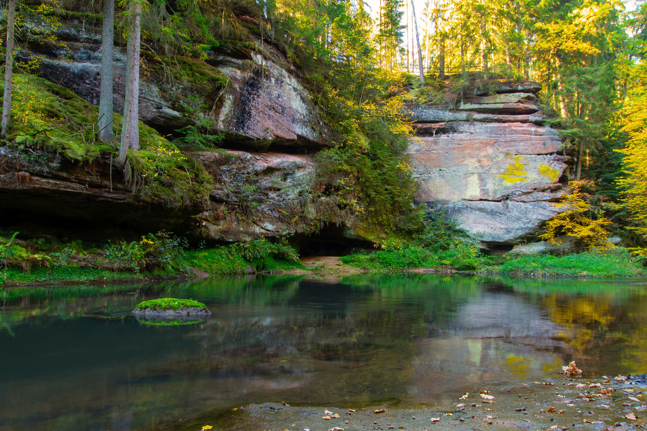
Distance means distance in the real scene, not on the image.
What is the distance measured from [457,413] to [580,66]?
3246 centimetres

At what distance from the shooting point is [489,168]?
91.3ft

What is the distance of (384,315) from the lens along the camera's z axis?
986 centimetres

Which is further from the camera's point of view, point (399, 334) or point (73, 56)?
point (73, 56)

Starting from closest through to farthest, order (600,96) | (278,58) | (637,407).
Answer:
(637,407) → (278,58) → (600,96)

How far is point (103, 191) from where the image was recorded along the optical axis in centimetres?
1365

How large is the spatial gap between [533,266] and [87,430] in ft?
80.2

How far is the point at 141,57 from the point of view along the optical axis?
1793cm

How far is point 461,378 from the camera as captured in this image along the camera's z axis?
17.0 ft

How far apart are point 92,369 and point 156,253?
11667 mm

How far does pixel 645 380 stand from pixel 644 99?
23.7 metres

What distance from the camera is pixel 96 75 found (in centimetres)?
1711

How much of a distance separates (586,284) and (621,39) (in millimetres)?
20341

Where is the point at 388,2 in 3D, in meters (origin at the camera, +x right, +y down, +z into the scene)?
(4.71, -15.59, 31.79)

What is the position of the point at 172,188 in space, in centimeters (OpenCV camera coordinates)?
(-553, -95, 1520)

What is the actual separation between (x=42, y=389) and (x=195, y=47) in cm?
1736

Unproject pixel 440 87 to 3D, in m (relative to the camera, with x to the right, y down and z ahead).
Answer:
(8.33, -9.19, 31.02)

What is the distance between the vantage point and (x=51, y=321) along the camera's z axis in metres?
8.01

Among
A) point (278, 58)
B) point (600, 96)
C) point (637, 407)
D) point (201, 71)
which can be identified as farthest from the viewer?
point (600, 96)

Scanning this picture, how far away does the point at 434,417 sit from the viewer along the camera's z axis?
388 cm

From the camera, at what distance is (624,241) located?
2677 centimetres

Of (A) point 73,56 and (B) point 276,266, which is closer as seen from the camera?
(A) point 73,56
